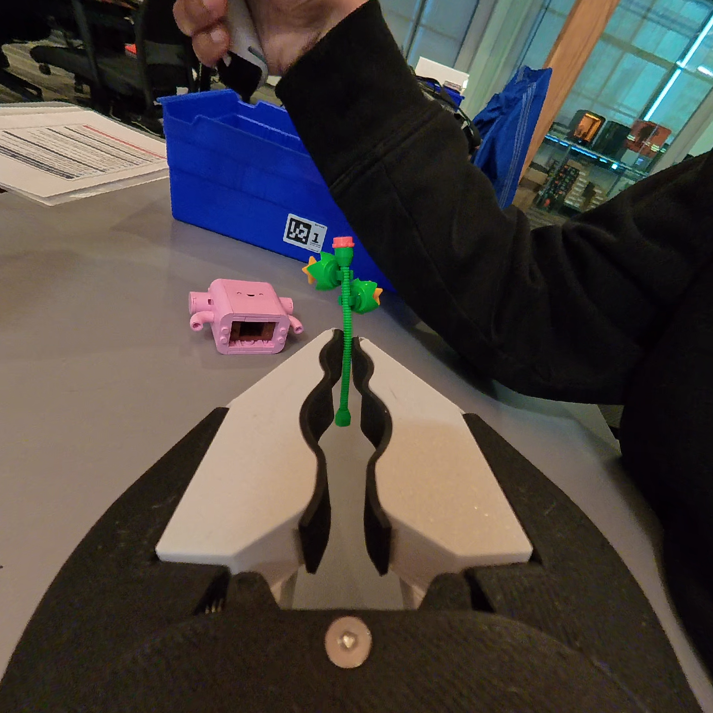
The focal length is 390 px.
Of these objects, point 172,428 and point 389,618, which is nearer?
point 389,618

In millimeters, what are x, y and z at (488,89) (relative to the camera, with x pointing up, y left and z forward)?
(3375, -1680, 5157)

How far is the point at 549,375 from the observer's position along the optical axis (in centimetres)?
32.9

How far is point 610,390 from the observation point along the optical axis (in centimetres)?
32.9

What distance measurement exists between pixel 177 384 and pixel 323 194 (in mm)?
232

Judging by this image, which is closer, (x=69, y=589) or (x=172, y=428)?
(x=69, y=589)

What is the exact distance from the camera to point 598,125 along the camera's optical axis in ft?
16.29

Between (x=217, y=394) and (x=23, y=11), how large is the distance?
8.909 ft

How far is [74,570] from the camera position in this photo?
0.06 m

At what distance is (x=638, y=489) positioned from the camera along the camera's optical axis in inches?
12.06

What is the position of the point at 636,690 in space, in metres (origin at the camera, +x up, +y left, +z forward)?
(-0.042, -0.035, 0.047)

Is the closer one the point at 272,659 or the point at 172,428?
the point at 272,659

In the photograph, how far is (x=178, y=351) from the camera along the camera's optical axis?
26.0 cm

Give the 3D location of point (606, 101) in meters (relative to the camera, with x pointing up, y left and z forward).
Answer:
(3.204, -3.161, 5.129)

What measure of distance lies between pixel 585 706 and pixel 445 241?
28.4cm

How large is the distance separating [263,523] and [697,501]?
0.29m

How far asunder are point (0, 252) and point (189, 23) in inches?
7.97

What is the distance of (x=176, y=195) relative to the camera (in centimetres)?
39.1

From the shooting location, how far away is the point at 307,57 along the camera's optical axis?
0.26 m

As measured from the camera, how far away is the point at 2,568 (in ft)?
0.46

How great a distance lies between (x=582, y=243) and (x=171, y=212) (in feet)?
1.29
